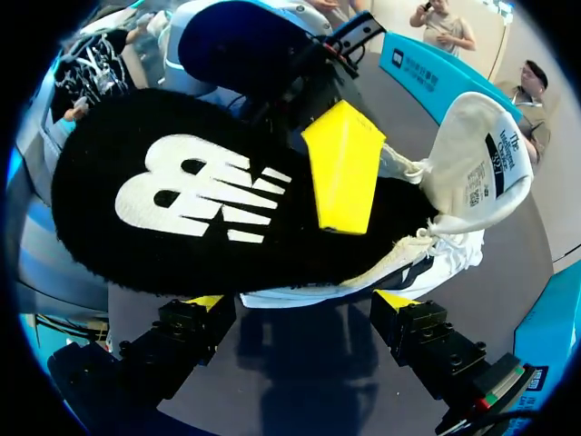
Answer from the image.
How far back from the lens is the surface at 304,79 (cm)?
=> That's 8.5cm.
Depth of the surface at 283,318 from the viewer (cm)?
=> Its depth is about 16.8cm.
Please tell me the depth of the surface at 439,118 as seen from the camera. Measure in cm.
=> Roughly 28.2cm from the viewpoint.
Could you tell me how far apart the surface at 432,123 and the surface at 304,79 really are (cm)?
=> 36.8cm or so.
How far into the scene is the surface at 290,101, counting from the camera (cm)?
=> Roughly 9.7cm.
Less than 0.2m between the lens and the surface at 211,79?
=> Yes.
